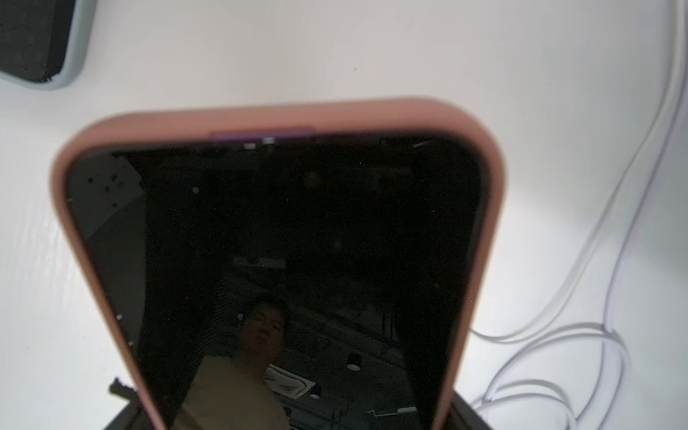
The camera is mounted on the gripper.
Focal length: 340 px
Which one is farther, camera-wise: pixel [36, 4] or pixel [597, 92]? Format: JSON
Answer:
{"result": "pixel [597, 92]"}
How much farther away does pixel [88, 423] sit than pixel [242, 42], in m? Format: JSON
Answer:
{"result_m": 0.037}
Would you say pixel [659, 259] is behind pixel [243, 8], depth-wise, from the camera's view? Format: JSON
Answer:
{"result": true}
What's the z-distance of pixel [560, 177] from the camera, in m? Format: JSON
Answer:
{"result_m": 0.182}
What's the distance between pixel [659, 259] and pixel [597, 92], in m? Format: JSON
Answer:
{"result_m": 0.104}
